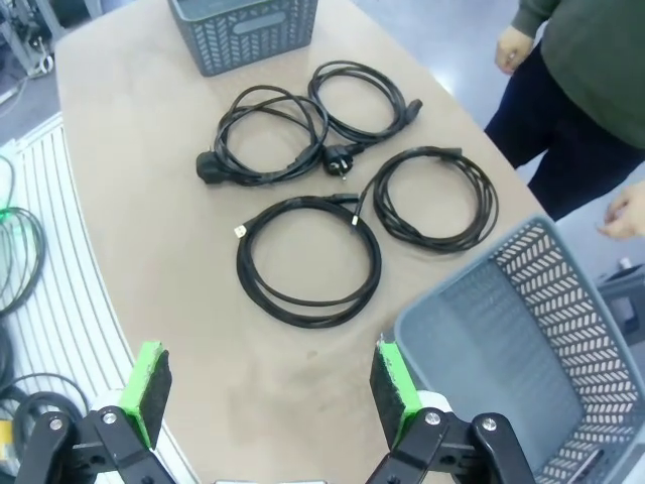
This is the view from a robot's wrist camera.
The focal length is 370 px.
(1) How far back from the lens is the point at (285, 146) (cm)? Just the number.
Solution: 49.5
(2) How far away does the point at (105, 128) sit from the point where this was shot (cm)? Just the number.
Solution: 49.2
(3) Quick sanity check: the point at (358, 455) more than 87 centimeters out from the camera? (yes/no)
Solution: no
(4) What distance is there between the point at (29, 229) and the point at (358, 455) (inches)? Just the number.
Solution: 28.3
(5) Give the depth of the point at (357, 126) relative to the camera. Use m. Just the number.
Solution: 0.515
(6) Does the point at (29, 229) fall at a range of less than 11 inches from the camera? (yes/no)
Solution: no
